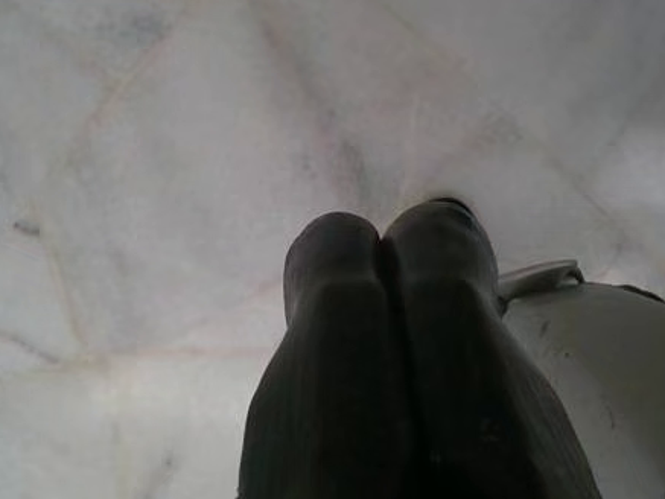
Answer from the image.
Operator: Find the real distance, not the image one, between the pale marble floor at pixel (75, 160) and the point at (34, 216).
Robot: about 7.8 cm
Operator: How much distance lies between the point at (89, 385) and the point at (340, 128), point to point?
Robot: about 38.9 cm
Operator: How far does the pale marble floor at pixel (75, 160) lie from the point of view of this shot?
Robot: about 66.6 cm
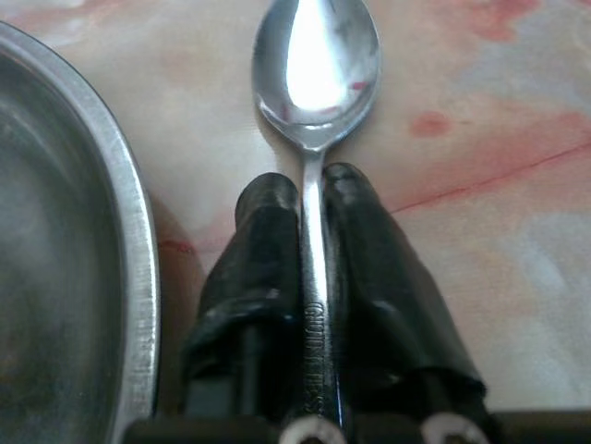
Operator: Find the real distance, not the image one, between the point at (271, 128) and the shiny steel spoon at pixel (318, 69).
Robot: about 2.3 cm
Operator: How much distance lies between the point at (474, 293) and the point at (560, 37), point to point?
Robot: about 10.9 cm
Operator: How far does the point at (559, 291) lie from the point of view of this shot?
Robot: about 9.1 cm
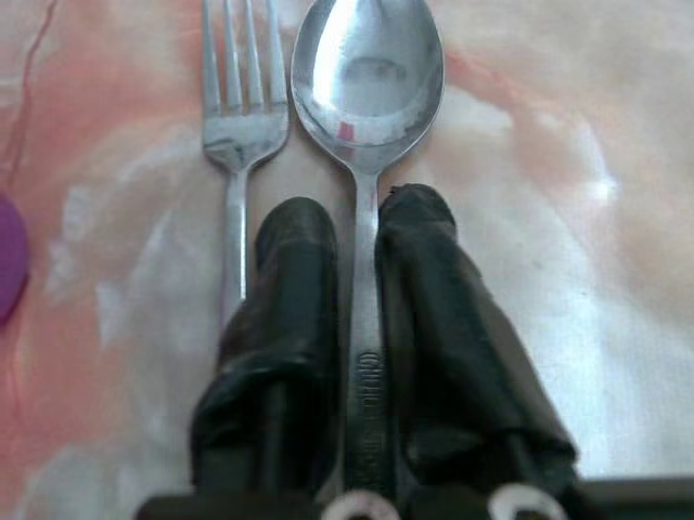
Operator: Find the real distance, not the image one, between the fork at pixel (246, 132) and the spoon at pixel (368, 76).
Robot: about 3.7 cm
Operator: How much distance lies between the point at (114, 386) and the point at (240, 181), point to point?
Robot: about 5.3 cm
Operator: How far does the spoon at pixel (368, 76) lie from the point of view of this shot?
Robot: about 12.0 cm
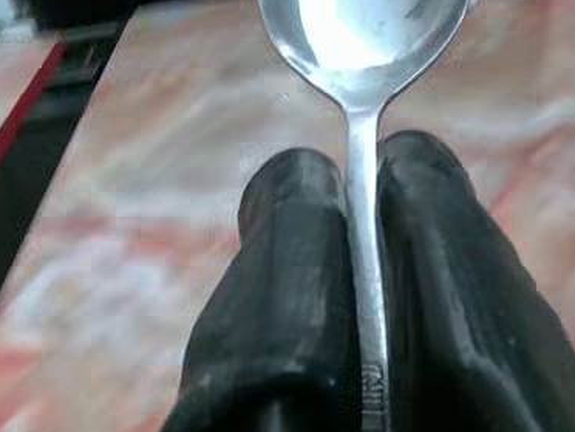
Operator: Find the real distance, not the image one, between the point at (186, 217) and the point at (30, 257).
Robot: about 8.0 cm
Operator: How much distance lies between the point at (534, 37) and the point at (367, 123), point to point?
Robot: about 42.5 cm
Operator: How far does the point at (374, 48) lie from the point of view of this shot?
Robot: about 11.6 cm
